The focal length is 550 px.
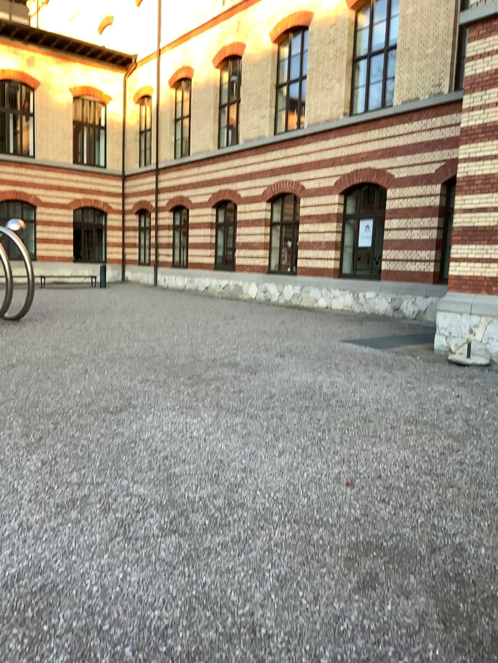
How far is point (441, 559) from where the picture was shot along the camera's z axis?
2840mm

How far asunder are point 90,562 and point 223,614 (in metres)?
0.77

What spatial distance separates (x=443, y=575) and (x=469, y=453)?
1715 millimetres

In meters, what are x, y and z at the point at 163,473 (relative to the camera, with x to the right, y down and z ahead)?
(-0.59, 1.05, 3.85)

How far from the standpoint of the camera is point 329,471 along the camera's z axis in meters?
3.93

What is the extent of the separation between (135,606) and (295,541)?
0.95 metres

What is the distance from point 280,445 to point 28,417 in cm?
216

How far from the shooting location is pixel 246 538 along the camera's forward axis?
3.02m

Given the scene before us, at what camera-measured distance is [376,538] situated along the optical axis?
304 cm

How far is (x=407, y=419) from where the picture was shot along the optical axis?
4.84 m

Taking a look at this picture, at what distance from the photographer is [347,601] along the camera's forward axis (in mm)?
2494

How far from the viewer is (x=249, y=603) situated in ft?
8.12

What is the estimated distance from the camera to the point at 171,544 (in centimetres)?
294

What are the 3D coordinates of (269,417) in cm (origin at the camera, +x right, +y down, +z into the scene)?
(19, 83, 491)

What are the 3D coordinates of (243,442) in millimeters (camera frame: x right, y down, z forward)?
(-33, 949, 4395)

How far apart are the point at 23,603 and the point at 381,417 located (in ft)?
10.9

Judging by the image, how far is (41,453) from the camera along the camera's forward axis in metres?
4.05
